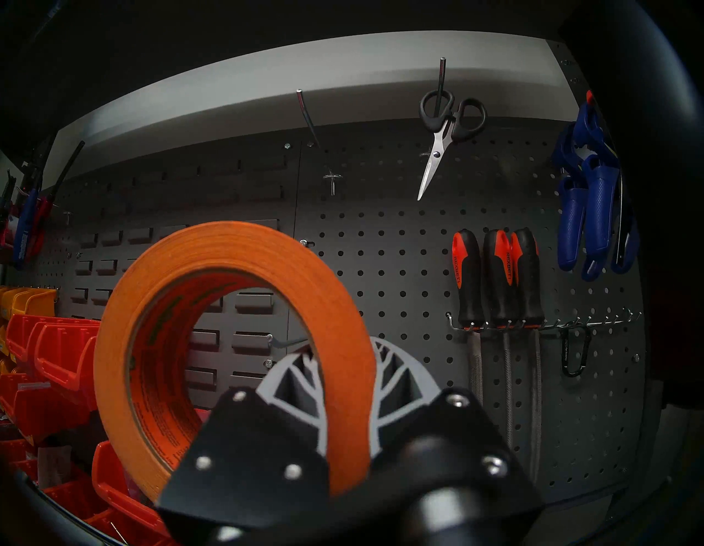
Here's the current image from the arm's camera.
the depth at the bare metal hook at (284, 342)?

Measured from the camera, the bare metal hook at (284, 342) is 32.4 centimeters away.

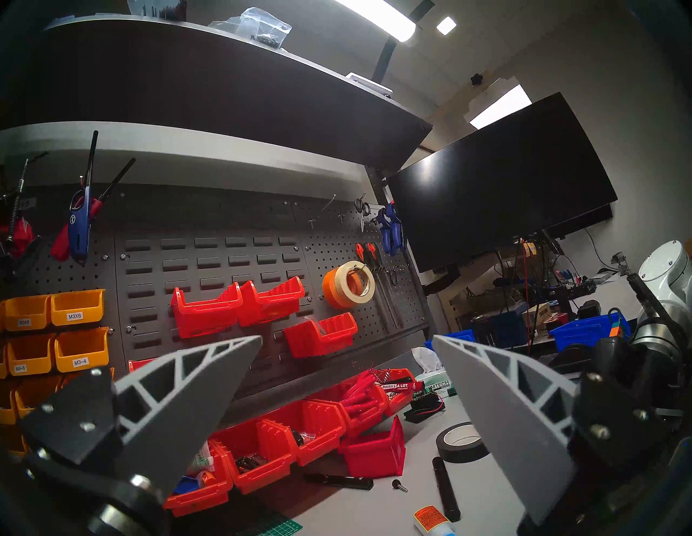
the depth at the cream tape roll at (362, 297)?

Measured from the camera, the cream tape roll at (362, 297) is 68.7 centimeters away.

